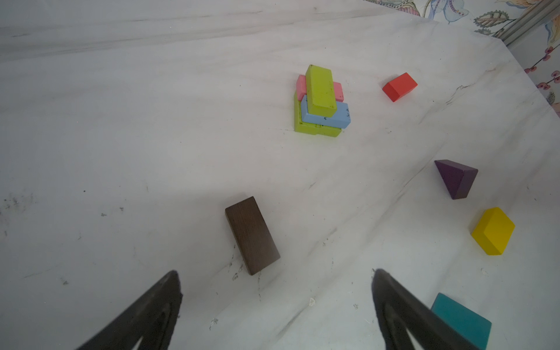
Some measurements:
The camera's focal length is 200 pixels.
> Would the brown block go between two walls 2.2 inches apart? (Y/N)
Y
